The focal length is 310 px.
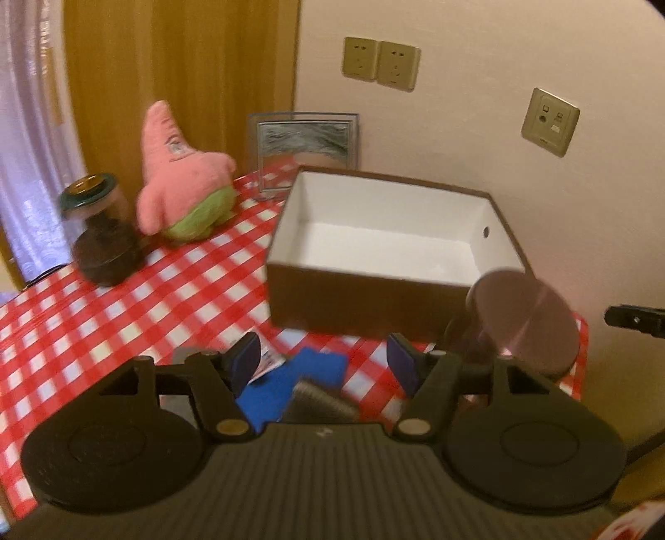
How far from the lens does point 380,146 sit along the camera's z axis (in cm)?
60.9

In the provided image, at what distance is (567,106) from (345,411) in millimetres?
533

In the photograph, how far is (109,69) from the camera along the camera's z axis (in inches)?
13.10

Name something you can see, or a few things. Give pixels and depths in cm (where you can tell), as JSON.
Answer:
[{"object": "round tilted mirror", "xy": [523, 320]}, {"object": "red-checked table", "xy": [124, 298], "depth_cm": 40.6}, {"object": "gold lid", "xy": [87, 185], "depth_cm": 34.3}, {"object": "blue cloth", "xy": [291, 386]}]

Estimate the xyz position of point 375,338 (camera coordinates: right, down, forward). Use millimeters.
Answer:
(66, 98, 397)

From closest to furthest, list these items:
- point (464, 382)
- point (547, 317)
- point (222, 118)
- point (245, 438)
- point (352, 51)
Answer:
1. point (245, 438)
2. point (464, 382)
3. point (547, 317)
4. point (352, 51)
5. point (222, 118)

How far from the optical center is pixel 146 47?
0.358 m

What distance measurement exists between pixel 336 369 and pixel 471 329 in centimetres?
19.4

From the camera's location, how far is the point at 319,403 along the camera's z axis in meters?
0.282

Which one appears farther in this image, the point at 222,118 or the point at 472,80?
the point at 222,118

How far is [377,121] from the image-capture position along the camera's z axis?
1.911 ft

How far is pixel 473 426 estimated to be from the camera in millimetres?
54

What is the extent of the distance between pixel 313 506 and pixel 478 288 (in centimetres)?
21.1

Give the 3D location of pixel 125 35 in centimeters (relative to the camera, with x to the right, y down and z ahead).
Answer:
(-32.1, -36.6, 31.6)

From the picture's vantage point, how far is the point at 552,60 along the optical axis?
300 mm

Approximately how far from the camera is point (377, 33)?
0.470 meters

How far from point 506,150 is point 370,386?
0.435m

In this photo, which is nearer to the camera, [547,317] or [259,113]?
[547,317]
